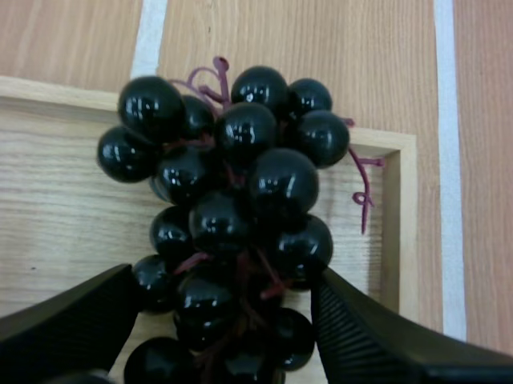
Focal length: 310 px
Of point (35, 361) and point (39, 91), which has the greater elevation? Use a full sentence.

Of point (35, 361) and point (39, 91), point (35, 361) is higher.

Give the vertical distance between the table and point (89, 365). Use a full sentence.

Point (89, 365) is 4.9 centimeters above the table.

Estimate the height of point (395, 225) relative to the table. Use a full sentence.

Point (395, 225) is 1.7 centimeters above the table.

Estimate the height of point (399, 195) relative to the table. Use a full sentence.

Point (399, 195) is 1.9 centimeters above the table.

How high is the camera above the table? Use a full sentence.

The lens's height over the table is 14.6 centimeters.

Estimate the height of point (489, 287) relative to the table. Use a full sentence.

Point (489, 287) is 0.0 centimeters above the table.

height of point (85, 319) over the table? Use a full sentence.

Measured up from the table, point (85, 319) is at 5.4 centimeters.

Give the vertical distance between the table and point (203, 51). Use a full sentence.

Point (203, 51) is 0.0 centimeters above the table.

